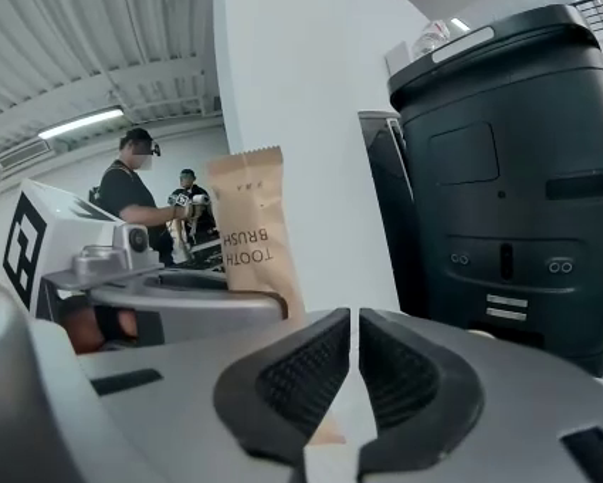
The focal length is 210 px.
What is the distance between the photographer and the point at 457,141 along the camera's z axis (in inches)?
13.56

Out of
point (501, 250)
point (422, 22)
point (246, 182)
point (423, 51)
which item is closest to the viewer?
point (246, 182)

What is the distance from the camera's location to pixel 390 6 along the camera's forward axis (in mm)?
1301

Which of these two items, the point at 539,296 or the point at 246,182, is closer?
the point at 246,182

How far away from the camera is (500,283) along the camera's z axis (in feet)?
1.188

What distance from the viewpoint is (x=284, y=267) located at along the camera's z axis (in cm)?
12.3

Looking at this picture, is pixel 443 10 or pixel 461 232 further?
pixel 443 10

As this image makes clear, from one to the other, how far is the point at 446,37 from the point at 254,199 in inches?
23.00

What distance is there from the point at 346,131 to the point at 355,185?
10.8 cm

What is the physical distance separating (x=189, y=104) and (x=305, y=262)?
12.043ft

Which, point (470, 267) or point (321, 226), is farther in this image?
point (470, 267)

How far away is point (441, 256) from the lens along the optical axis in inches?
19.31

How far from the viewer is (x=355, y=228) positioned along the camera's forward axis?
0.407 metres

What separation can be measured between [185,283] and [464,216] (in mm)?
516

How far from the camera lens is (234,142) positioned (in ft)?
1.192

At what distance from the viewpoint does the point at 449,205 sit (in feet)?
1.390

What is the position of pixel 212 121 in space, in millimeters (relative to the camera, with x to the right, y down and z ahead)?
(-1527, -1845, 3136)

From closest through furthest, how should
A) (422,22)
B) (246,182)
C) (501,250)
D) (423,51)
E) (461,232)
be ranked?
(246,182) → (423,51) → (501,250) → (461,232) → (422,22)

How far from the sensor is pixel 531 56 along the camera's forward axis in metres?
0.145

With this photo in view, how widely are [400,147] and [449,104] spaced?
18.32 inches

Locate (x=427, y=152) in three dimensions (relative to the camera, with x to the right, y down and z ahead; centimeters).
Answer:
(29.9, -21.0, 42.6)

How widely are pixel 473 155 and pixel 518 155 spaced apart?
95 mm

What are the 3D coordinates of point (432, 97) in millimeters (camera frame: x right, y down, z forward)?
(284, -323, 354)
